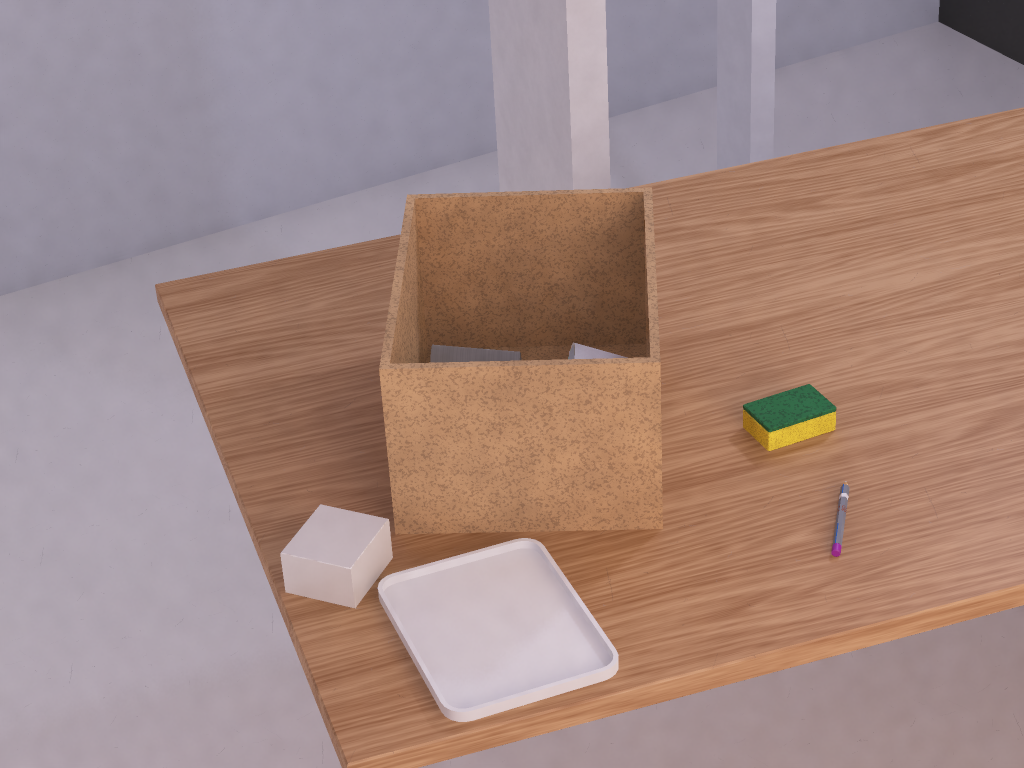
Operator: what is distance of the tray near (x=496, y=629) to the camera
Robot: roughly 7.3 feet
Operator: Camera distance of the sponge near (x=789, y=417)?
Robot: roughly 8.1 feet
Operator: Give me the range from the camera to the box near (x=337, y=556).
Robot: roughly 7.4 feet
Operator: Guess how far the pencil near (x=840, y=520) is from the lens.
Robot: roughly 7.7 feet
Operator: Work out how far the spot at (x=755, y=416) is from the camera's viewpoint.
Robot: roughly 8.1 feet
